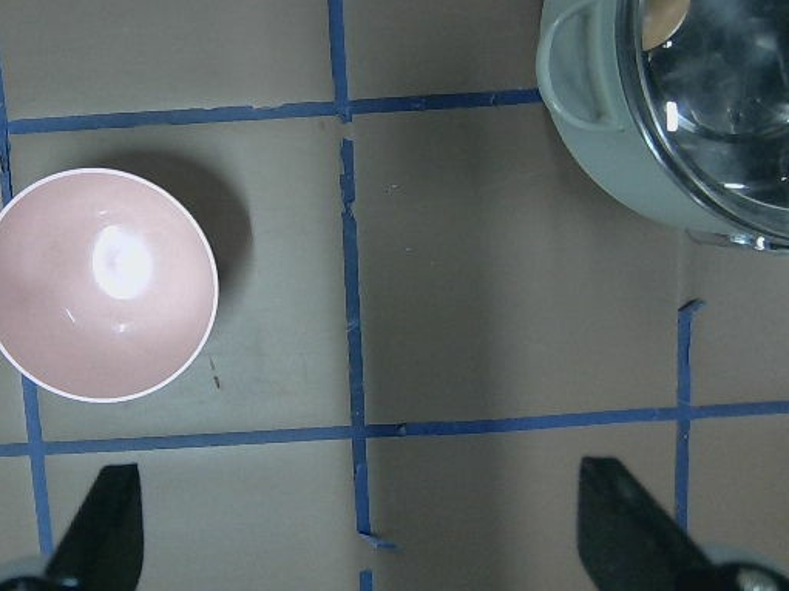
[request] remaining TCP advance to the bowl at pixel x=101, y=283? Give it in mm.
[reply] Estimated 344 mm.
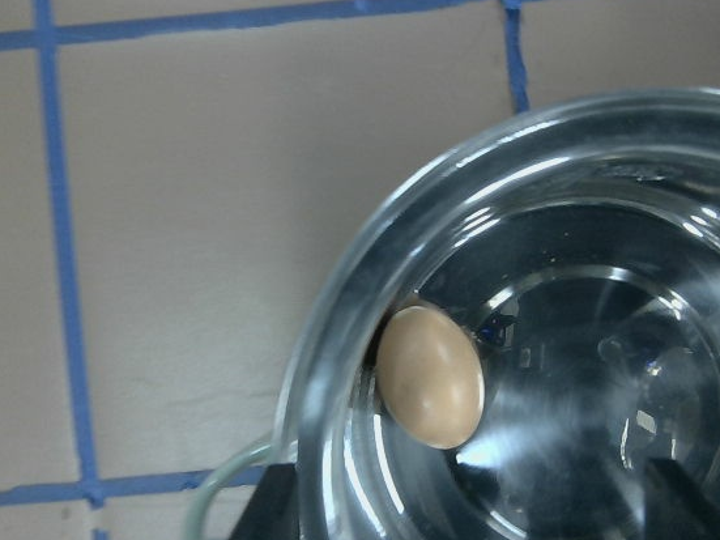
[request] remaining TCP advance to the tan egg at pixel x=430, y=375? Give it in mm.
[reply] Estimated 93 mm.
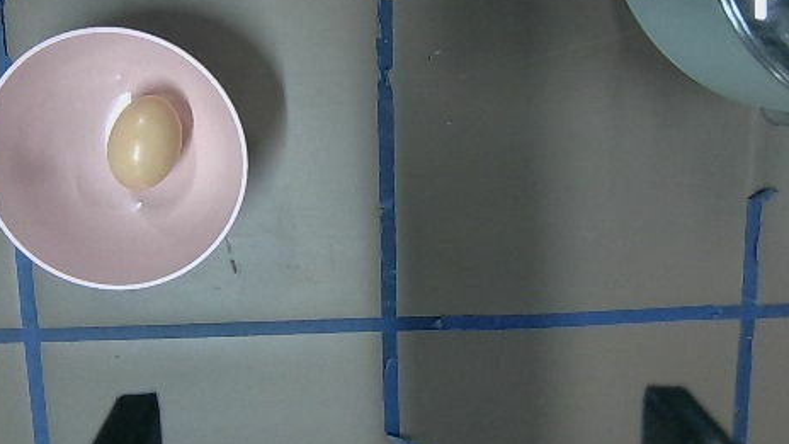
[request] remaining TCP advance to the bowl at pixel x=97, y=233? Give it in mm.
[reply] Estimated 300 mm.
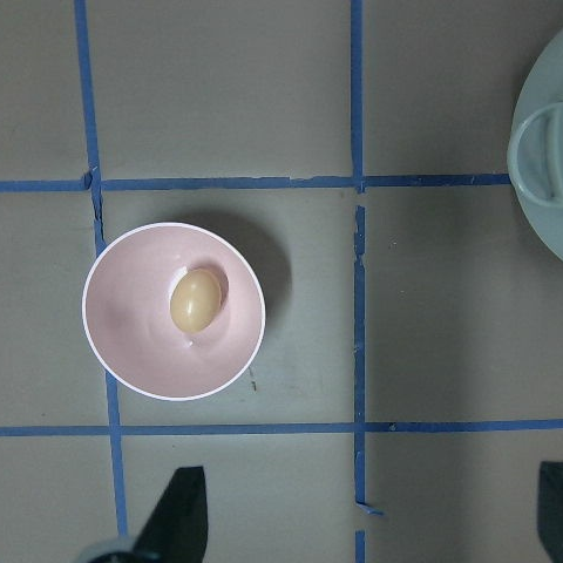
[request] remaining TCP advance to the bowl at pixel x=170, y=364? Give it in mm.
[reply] Estimated 330 mm.
